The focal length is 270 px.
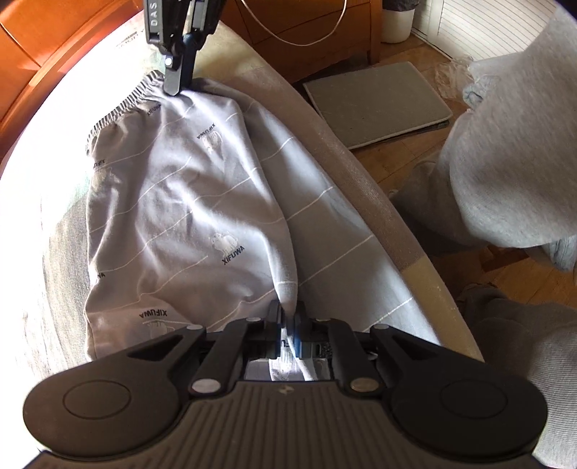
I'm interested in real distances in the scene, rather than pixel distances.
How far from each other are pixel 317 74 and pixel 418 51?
0.51 meters

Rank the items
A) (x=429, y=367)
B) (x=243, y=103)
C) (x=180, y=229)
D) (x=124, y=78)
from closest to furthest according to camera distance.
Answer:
(x=429, y=367) → (x=180, y=229) → (x=243, y=103) → (x=124, y=78)

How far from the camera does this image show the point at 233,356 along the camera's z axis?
0.07 metres

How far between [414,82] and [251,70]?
0.90 meters

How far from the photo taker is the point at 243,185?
0.18 meters

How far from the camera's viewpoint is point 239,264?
0.526ft

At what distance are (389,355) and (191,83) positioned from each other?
266mm

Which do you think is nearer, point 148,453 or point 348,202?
point 148,453

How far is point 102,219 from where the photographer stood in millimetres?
194

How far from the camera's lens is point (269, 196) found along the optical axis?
17.2 cm

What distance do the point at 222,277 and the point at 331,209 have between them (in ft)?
0.27

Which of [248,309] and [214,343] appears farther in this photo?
[248,309]

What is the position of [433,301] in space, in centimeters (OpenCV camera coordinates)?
(9.4, 3.7, 15.0)

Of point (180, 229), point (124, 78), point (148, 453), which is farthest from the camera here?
point (124, 78)

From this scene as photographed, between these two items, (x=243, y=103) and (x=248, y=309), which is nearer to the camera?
(x=248, y=309)

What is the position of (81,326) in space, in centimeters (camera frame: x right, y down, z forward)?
(-20.5, 8.4, 20.3)

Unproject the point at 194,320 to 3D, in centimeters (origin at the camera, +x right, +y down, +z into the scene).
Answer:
(-5.9, 5.0, 16.2)

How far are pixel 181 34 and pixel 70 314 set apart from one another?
11.25 inches

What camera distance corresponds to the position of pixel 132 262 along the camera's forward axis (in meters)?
0.18

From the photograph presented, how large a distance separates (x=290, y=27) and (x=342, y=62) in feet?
1.25

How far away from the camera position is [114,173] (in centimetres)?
20.2

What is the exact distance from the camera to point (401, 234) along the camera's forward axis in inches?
6.52

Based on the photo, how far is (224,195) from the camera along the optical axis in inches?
7.18
